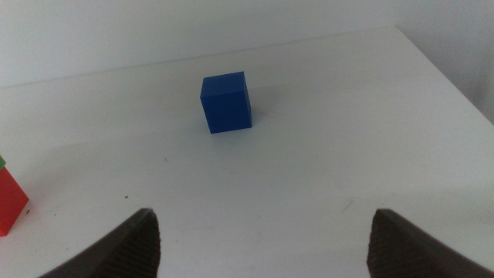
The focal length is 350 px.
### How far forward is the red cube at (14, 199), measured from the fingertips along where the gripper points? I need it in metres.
approx. 0.211 meters

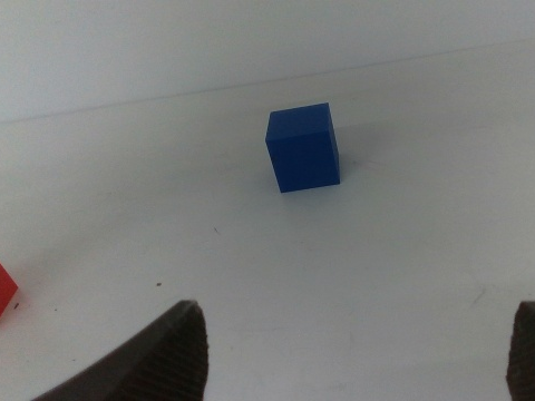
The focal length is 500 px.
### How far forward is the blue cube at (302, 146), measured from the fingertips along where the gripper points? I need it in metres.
approx. 0.287 meters

